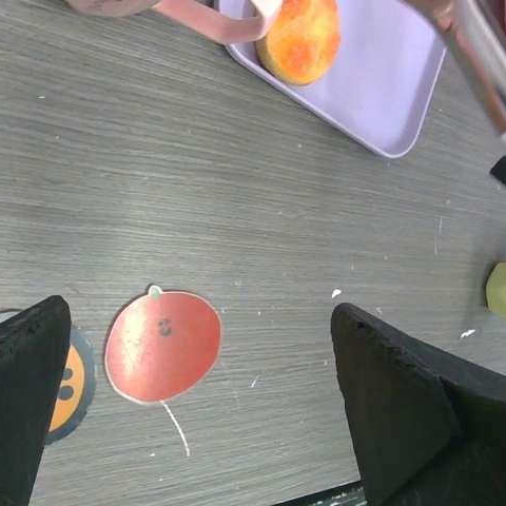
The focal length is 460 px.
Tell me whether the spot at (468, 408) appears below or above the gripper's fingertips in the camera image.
below
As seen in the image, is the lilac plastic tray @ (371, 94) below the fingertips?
no
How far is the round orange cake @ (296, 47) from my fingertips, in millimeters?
208 millimeters
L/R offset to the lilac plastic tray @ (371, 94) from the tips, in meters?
0.139 meters to the right
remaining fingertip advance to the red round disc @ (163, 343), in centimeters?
7.2 centimeters
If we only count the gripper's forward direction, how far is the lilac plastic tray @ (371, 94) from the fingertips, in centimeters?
25.8 centimeters
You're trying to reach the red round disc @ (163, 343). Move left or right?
left
